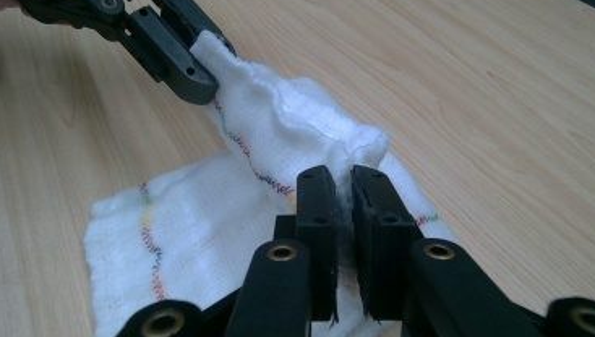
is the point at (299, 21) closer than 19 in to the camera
Yes.
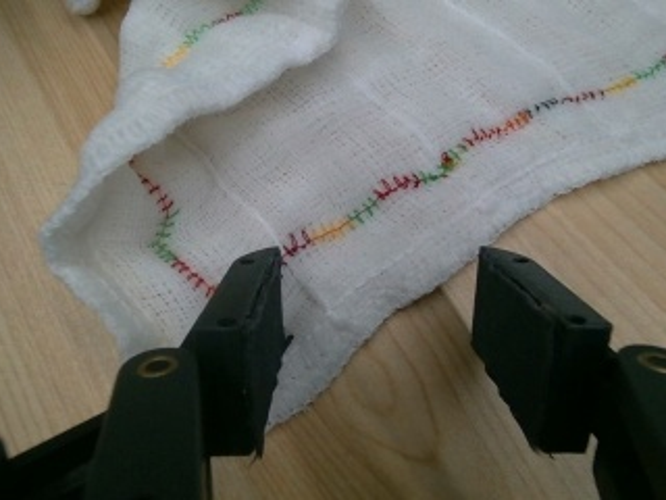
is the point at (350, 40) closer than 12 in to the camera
Yes.
